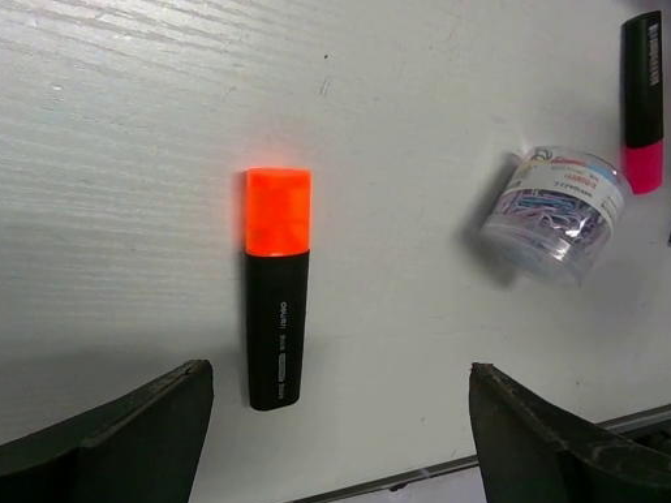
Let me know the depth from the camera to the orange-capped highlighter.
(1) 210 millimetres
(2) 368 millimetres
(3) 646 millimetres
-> (1)
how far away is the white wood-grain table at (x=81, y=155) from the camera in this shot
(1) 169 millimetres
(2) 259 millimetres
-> (1)
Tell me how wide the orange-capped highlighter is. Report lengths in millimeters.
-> 26 millimetres
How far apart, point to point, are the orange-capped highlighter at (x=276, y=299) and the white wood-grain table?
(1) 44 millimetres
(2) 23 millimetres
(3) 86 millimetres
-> (3)
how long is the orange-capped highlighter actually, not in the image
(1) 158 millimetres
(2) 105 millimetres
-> (2)
